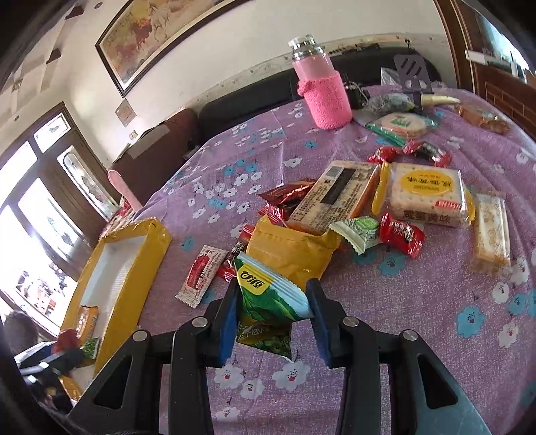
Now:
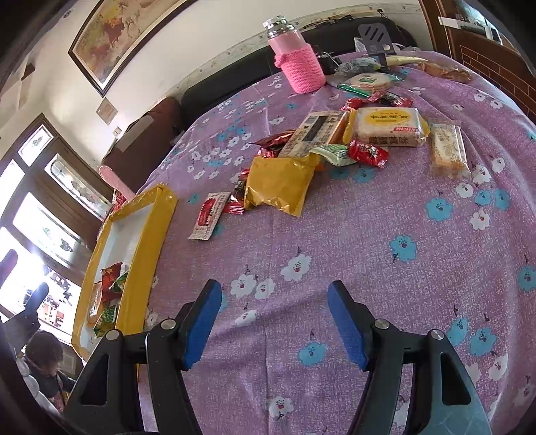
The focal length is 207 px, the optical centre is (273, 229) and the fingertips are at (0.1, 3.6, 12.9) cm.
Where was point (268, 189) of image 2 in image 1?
[272, 267]
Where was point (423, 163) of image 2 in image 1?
[463, 253]
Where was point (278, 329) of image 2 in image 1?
[262, 432]
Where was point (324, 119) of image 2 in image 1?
[350, 173]
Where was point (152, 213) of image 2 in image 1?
[142, 251]
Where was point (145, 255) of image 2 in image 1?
[131, 296]
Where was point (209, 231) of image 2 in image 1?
[198, 297]
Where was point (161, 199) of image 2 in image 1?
[152, 237]
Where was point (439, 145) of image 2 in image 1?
[483, 230]
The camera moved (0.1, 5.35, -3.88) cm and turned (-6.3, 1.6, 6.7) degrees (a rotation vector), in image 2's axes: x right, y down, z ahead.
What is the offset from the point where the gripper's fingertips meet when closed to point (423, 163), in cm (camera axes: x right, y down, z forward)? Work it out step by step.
Match in image 1: (463, 253)
Lens distortion: too large to triangulate
Depth by eye ≈ 15.4 cm
Right of the camera ≈ 14.6 cm
Down from the camera ≈ -6.5 cm
From the fingertips = (right, down, depth) - fingertips = (14.6, -6.5, 15.4) - (0.1, 3.6, 12.9) = (14.5, -10.1, 2.5) cm
Would the fingertips close on that exact spot? no
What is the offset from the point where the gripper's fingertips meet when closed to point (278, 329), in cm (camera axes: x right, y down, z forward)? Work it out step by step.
Match in image 1: (262, 432)
Lens distortion: too large to triangulate
Depth by eye ≈ 14.0 cm
Right of the camera ≈ 0.4 cm
Down from the camera ≈ 7.3 cm
From the fingertips = (right, down, depth) - fingertips = (0.4, 7.3, 14.0) - (0.1, 3.6, 12.9) = (0.3, 3.7, 1.1) cm
Would the fingertips close on that exact spot? no
